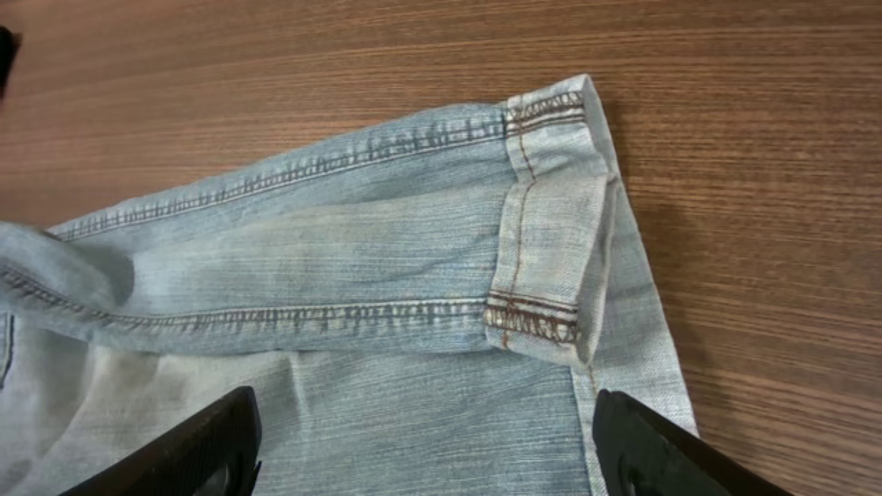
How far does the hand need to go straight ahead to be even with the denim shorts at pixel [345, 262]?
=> 10.1 cm ahead.
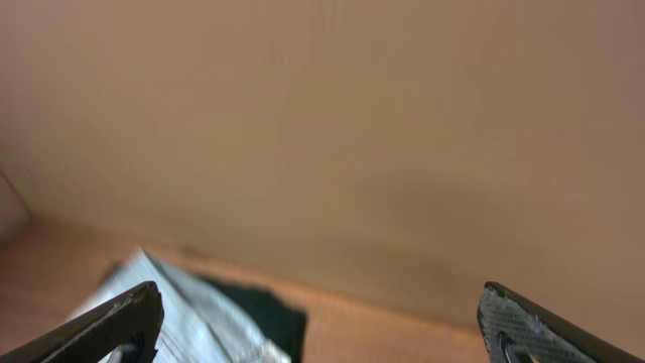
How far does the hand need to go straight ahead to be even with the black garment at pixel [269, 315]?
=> 21.5 cm ahead.
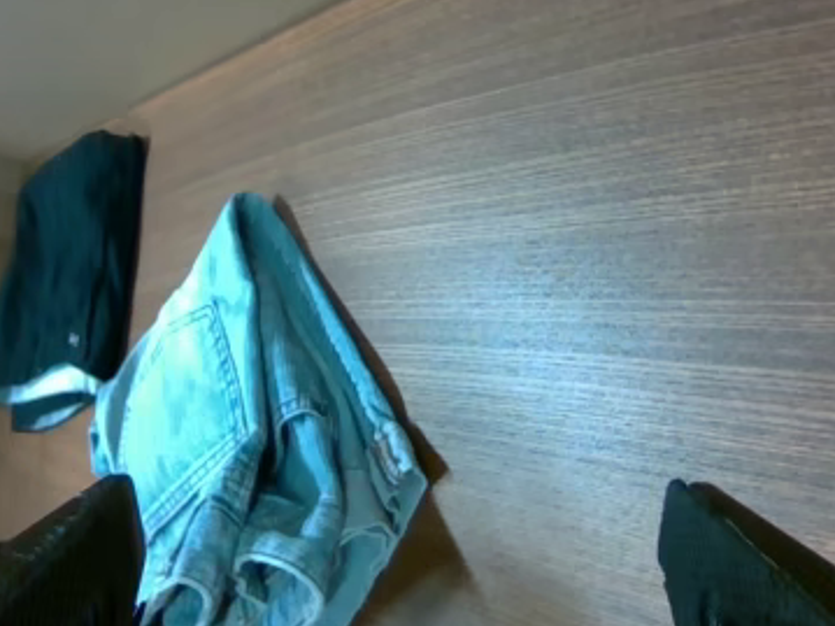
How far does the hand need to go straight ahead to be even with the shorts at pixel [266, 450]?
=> 24.2 cm ahead.
